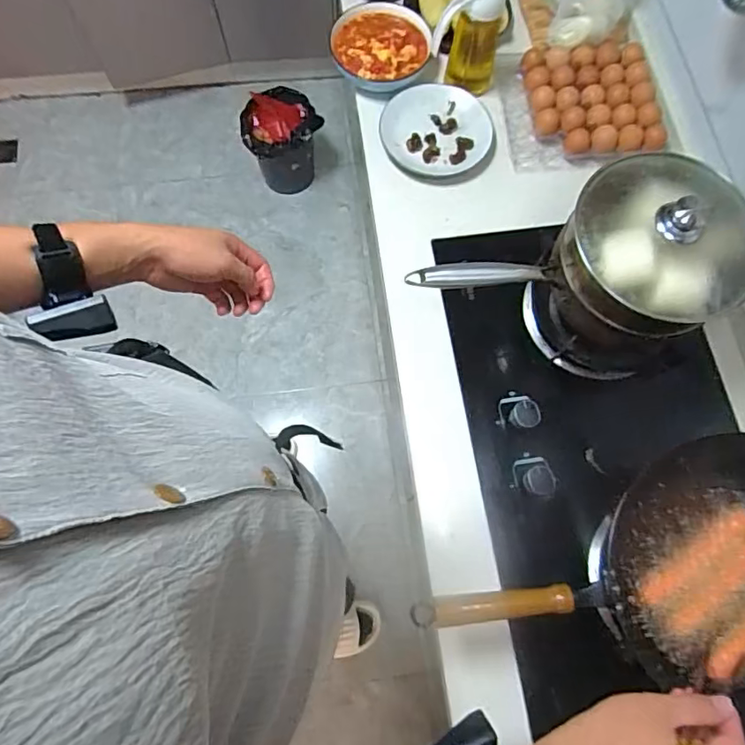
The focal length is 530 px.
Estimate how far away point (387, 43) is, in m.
1.040
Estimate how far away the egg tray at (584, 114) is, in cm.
101.5
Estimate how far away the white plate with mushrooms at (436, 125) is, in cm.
100.7
